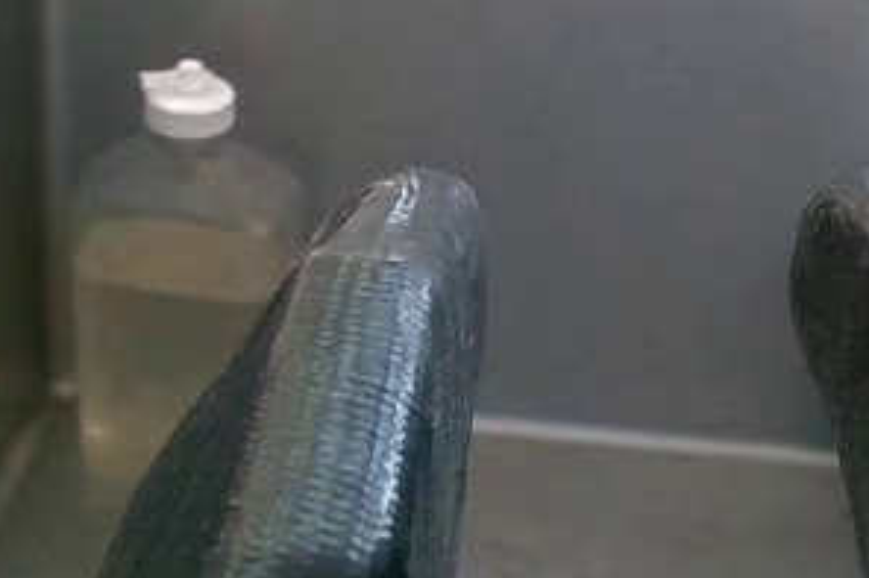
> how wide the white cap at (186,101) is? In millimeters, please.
27 mm.
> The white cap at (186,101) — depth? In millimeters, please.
380 mm.
